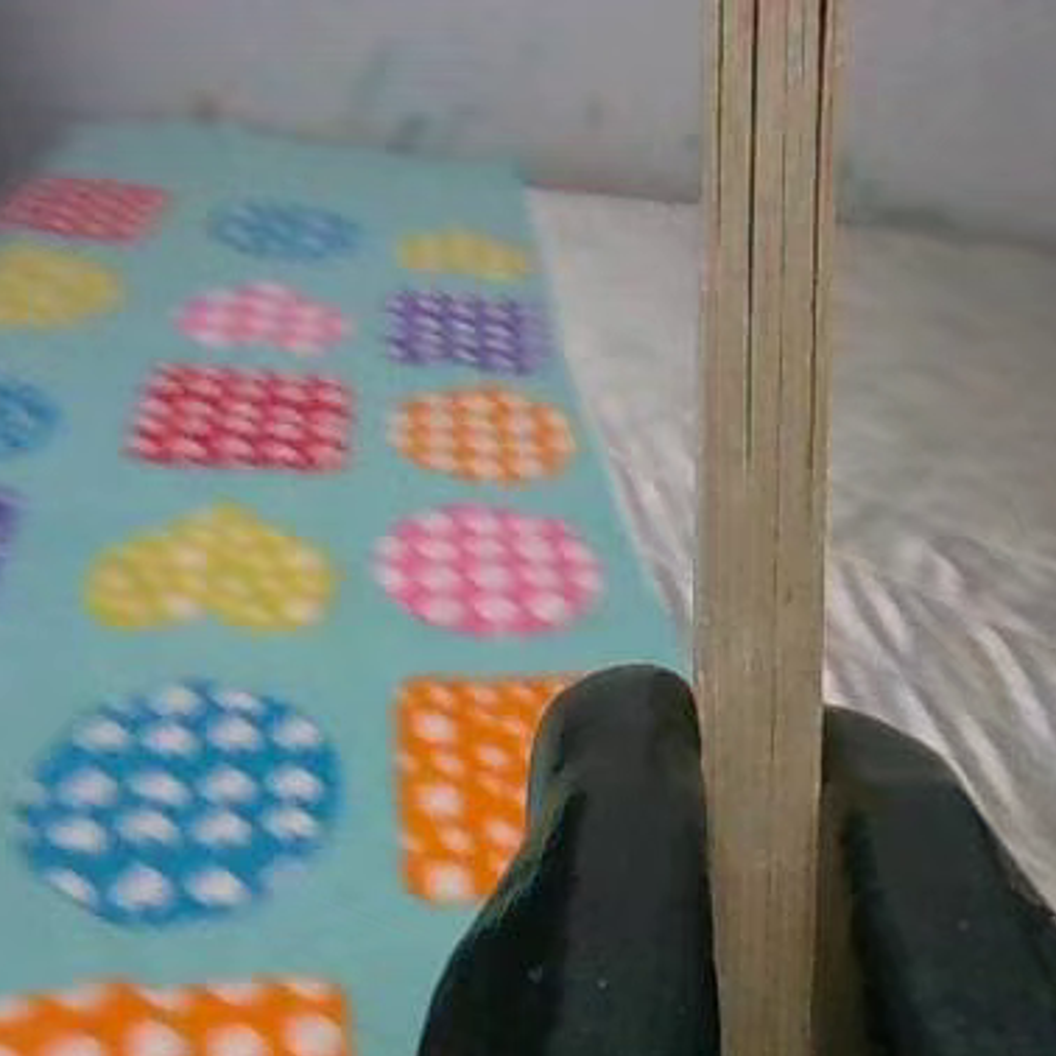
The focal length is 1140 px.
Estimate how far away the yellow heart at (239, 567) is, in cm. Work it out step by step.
Actual size ≈ 12.3 cm
Opposite edges: (93, 567), (331, 567)
Size in pixels = 331 - 93 = 238 px
Depth = focal length · actual size / size in pixels = 1140 · 12.3 / 238 = 58.9 cm
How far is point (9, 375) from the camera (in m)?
0.747
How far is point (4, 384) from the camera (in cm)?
73.7
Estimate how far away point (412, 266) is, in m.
0.997
